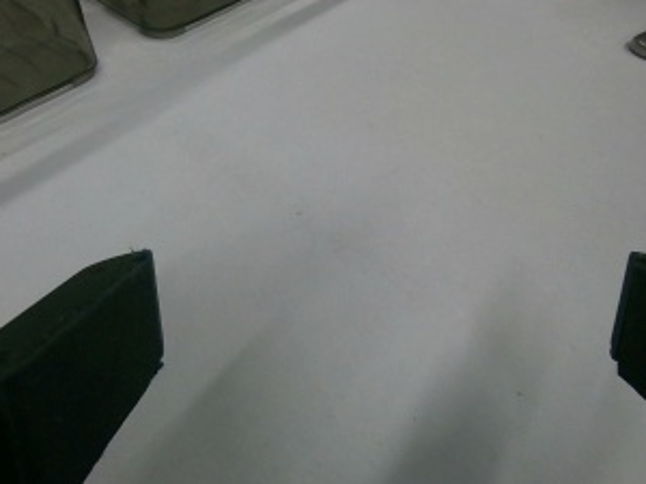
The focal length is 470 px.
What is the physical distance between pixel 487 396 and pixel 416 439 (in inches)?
0.90

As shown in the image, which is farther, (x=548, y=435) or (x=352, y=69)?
(x=352, y=69)

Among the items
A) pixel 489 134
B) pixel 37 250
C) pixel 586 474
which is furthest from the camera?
pixel 489 134

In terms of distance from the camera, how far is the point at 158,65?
0.186m

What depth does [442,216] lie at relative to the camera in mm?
155

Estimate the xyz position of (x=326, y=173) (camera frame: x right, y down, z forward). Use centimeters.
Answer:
(0.1, -2.4, 16.1)

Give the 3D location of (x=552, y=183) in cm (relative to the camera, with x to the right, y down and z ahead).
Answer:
(8.5, -2.2, 16.9)

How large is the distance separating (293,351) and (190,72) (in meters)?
0.122

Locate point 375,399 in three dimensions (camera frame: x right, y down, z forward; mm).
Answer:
(13, 40, 118)

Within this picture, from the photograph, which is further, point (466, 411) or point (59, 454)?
point (466, 411)

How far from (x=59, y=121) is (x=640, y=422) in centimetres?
20.1

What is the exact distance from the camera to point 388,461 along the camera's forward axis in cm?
11.0

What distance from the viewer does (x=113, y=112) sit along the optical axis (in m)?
0.168

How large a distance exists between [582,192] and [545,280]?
47mm

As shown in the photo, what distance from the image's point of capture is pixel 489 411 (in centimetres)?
11.9

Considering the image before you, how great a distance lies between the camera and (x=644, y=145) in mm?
188

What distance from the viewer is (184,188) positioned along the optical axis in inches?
5.96

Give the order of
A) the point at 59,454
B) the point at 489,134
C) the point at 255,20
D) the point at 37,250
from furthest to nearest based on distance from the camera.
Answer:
the point at 255,20, the point at 489,134, the point at 37,250, the point at 59,454

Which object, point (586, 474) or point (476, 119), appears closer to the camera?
point (586, 474)

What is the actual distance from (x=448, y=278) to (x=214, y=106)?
10.6 centimetres

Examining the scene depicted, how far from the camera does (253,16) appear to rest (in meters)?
0.213

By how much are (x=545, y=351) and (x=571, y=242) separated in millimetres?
44

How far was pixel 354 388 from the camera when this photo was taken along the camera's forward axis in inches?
4.70
